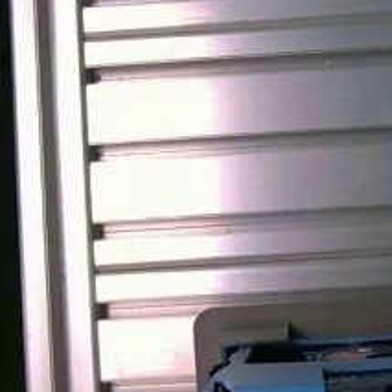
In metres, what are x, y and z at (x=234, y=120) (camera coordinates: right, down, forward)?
(0.020, -0.038, 0.371)

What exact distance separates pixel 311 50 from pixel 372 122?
0.048 metres

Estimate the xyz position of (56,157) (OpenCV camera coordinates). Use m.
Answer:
(-0.070, -0.019, 0.387)

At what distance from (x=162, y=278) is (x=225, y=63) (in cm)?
11.4

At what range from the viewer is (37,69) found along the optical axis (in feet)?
1.267

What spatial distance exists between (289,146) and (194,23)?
8.0cm

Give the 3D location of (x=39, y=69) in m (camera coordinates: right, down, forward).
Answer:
(-0.078, -0.064, 0.386)

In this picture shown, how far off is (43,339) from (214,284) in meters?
0.090

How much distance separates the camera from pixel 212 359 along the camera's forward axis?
0.357m

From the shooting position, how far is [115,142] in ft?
1.244

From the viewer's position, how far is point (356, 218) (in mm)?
359

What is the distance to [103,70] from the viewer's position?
0.386 m

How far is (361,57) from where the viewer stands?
14.31 inches

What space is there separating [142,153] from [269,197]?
69 millimetres

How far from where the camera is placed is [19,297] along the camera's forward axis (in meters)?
1.232

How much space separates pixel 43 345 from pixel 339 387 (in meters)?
0.207

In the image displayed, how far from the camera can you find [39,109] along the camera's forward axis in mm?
385

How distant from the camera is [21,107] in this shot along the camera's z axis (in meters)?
0.387
